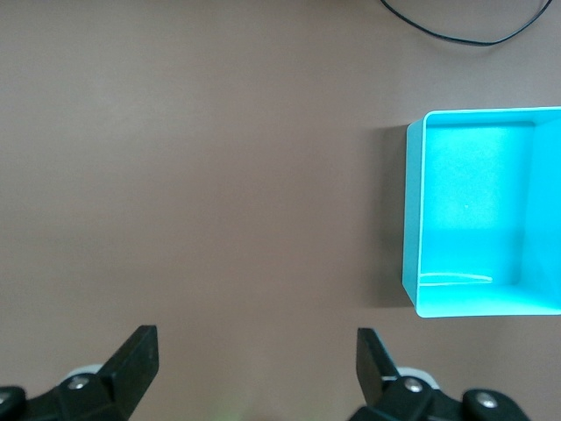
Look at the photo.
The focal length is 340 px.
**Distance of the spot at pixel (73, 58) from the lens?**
0.577m.

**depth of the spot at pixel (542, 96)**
Depth: 0.577m.

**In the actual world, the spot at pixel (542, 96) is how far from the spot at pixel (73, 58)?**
Around 0.809m.

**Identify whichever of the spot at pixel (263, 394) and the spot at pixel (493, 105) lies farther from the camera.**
The spot at pixel (263, 394), it's more distant.

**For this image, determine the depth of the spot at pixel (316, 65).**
That's 0.574m.

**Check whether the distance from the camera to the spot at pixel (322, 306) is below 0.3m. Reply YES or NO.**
NO

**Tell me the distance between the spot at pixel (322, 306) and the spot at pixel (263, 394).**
0.223m

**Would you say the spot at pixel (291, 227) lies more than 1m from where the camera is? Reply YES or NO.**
NO

